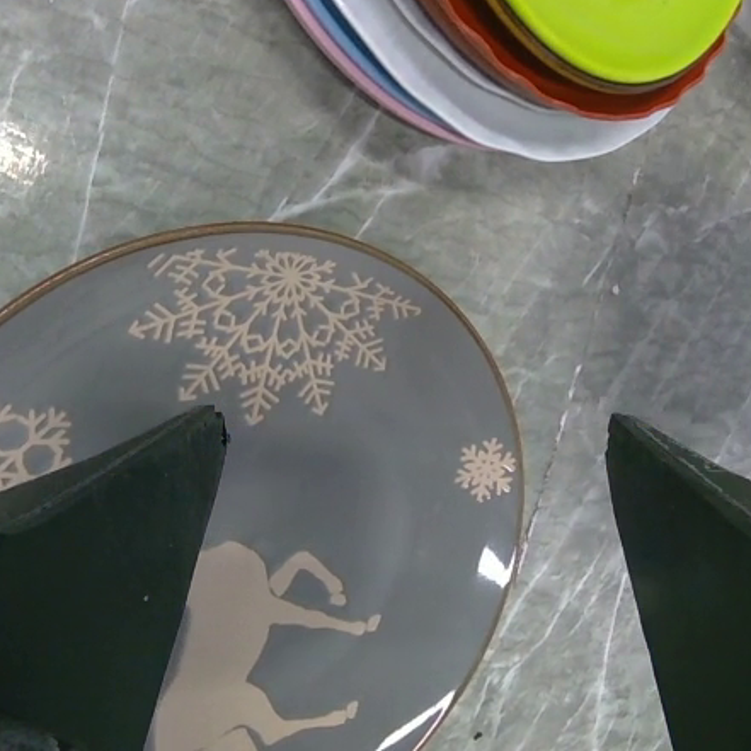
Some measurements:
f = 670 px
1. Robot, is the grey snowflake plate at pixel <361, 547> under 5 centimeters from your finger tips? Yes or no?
no
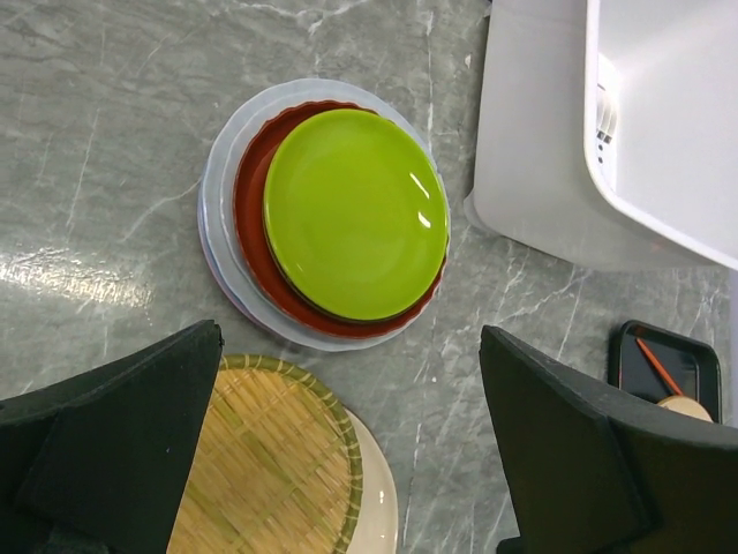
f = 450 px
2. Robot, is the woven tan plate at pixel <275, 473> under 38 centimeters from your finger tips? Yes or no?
yes
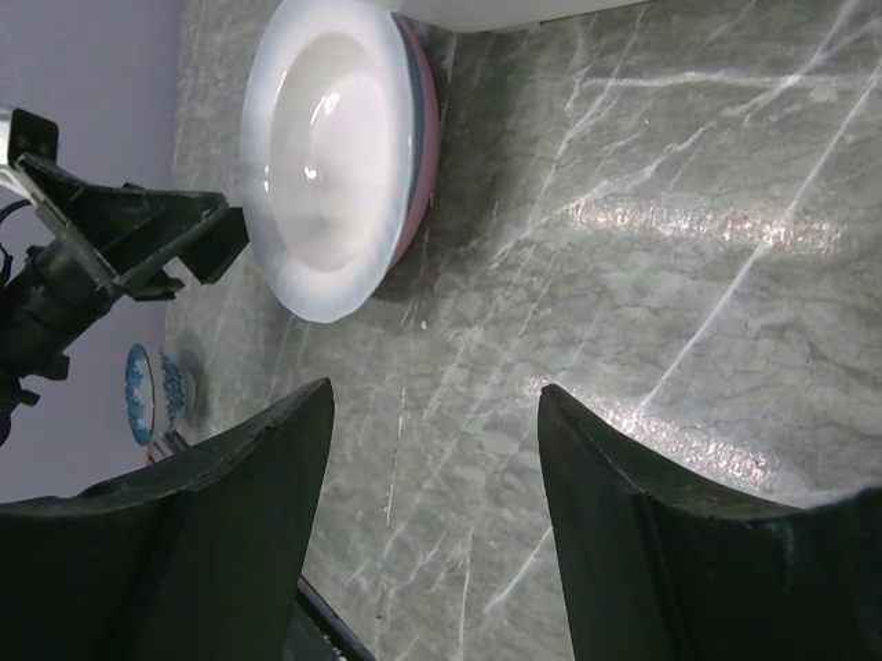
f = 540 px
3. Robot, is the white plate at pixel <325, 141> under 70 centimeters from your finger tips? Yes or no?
yes
